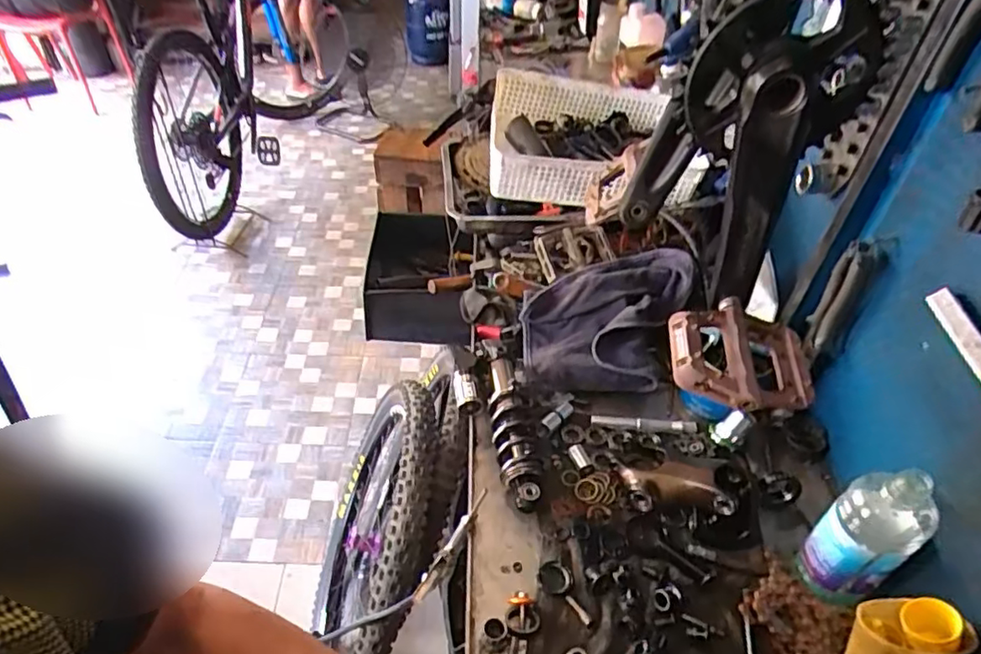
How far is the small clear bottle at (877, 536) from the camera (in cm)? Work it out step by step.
Endpoints: (811, 590), (928, 474)
Physical span ≈ 15.8 cm
Span in the image = √((928 - 811)² + (590 - 474)²) = 165 px
Focal length ≈ 610 px
Depth = focal length · physical span / span in the image = 610 · 15.8 / 165 = 58.4 cm
